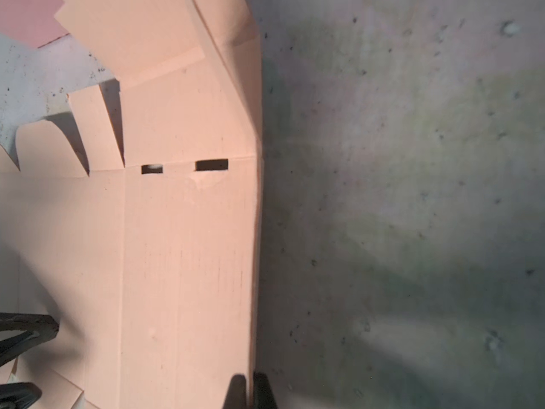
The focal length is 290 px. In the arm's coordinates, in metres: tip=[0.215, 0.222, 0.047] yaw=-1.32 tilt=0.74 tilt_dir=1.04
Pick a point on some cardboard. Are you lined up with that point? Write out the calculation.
Cardboard: at (129, 218)
Where the gripper would land, going straight down: (287, 353)
Offset right in the image ≈ -0.089 m
Offset up in the image ≈ 0.055 m
Image right, in the arm's axes = (cos(yaw), sin(yaw)) = (cos(-1.32), sin(-1.32)) = (0.248, -0.969)
Image up, in the arm's axes = (-sin(yaw), cos(yaw)) = (0.969, 0.248)
Move = offset right · image right + offset up · image up = -0.089 · (0.248, -0.969) + 0.055 · (0.969, 0.248) = (0.031, 0.100) m
Goal = tip + move = (0.215, 0.222) + (0.031, 0.100) = (0.246, 0.322) m
Distance to move = √(0.031² + 0.100²) = 0.105 m
Lined up (within 0.02 m)? 0.105 ≥ 0.02, so no
